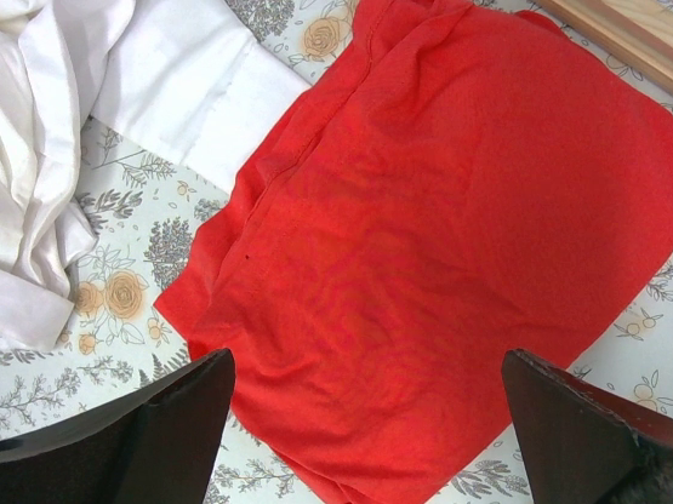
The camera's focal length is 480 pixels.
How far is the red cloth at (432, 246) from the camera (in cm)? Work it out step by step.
Actual size ≈ 29.8 cm
Endpoints: (282, 458), (574, 46)
Size in pixels = √((574 - 282)² + (458 - 46)²) = 505 px
Depth = focal length × actual size / size in pixels = 480 × 29.8 / 505 = 28.3 cm
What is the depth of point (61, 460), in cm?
6.7
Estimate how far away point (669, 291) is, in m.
0.267
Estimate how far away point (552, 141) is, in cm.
26.3
